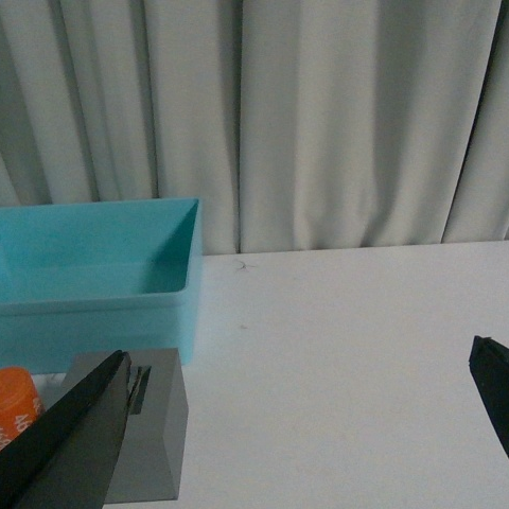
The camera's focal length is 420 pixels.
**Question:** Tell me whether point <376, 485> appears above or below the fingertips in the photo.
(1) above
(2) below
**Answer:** 2

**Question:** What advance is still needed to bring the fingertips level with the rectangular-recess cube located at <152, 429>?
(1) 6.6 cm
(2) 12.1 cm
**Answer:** 2

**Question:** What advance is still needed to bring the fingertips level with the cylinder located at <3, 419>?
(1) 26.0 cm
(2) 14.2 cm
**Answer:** 2

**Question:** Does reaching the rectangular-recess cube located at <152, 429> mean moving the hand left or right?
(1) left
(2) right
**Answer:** 1

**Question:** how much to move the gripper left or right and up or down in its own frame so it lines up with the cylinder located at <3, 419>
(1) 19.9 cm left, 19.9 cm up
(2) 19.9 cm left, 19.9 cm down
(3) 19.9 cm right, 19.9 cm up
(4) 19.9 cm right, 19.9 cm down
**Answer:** 2

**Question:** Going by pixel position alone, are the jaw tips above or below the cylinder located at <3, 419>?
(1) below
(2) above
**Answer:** 2

